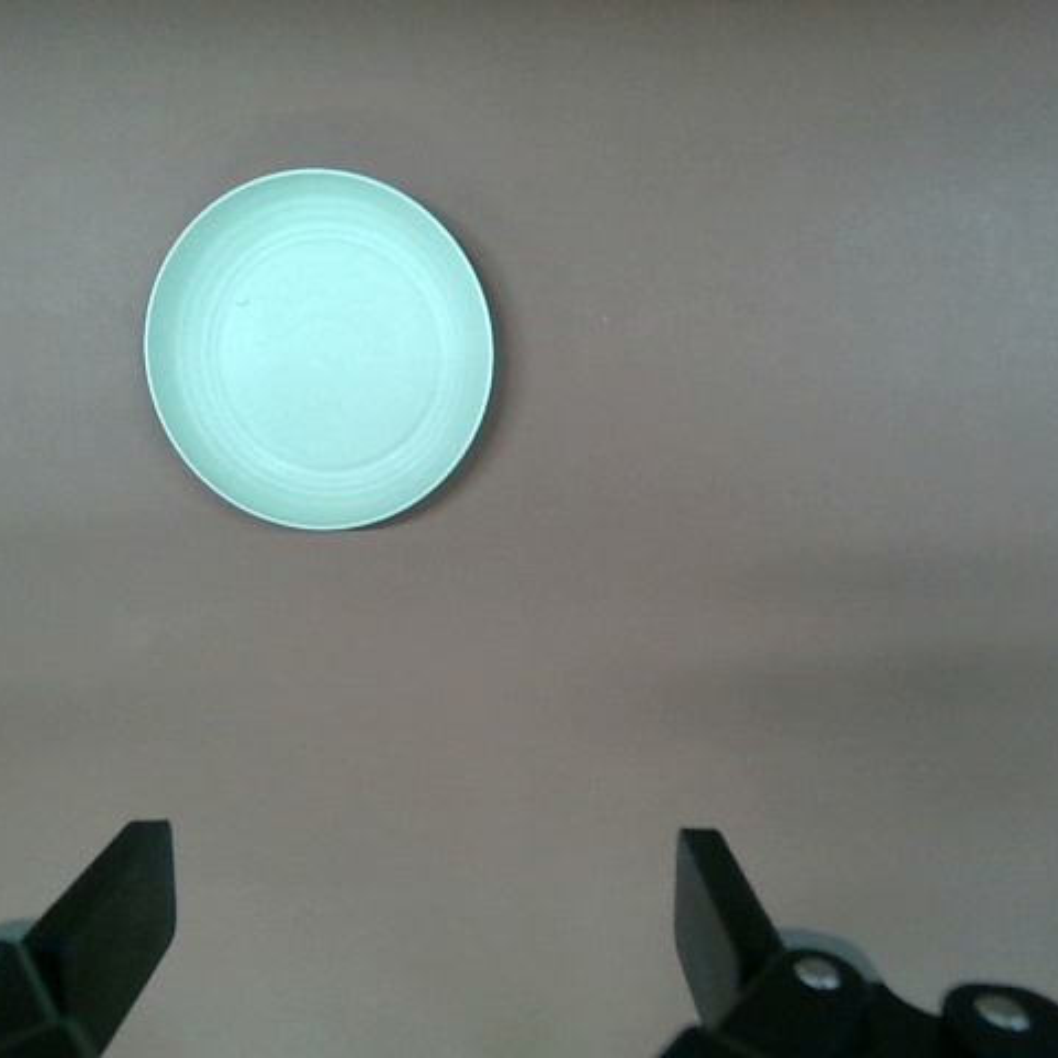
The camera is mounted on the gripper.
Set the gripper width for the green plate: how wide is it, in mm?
228 mm
